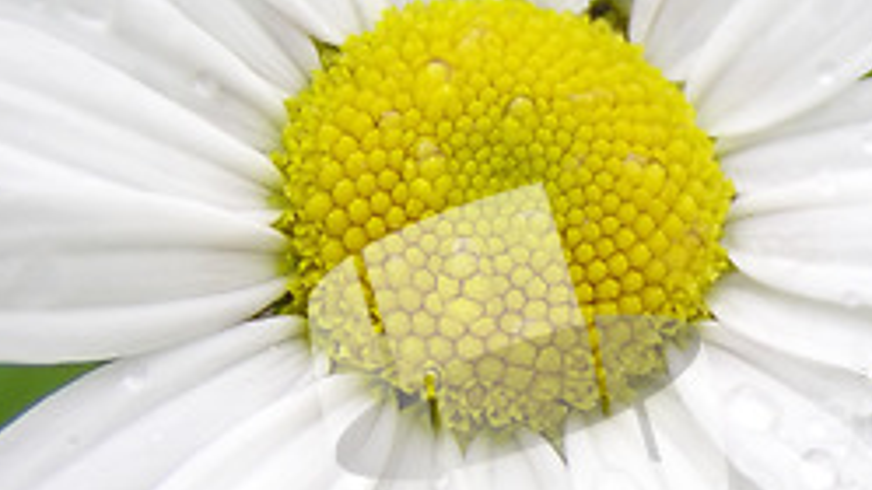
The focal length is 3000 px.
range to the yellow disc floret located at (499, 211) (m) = 0.10
